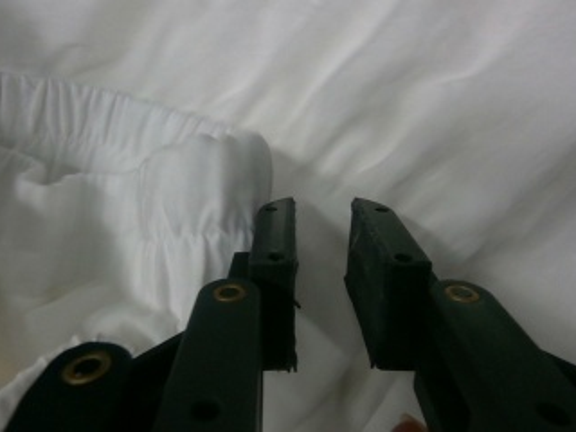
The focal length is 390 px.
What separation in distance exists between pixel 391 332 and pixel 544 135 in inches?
4.31

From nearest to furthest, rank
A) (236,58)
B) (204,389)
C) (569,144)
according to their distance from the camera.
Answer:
(204,389) < (569,144) < (236,58)

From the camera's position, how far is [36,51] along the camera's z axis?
27.1 centimetres

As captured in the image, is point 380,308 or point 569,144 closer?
point 380,308

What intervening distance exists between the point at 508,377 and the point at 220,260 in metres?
0.079

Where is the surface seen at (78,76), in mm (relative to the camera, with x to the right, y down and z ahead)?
(-136, -91, 251)

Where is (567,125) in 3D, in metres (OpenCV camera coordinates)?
(0.100, -0.032, 0.140)

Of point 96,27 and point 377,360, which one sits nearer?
point 377,360

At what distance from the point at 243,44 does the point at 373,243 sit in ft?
0.553

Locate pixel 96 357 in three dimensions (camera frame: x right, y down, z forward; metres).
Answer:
(-0.028, 0.021, 0.057)

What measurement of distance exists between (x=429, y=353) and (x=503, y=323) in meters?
0.014

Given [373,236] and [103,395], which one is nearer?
[103,395]

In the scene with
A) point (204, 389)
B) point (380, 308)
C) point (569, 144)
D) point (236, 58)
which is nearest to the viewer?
point (204, 389)

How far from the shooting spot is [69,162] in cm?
21.3

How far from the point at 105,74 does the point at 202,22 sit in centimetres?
7.0

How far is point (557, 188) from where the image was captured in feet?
0.440

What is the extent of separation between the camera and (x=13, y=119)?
0.704 feet

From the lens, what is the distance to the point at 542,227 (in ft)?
0.434

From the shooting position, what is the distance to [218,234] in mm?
116

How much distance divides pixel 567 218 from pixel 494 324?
3.61 inches

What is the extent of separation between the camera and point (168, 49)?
233mm

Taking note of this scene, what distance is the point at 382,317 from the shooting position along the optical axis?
0.251 feet

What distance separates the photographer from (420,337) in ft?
0.244
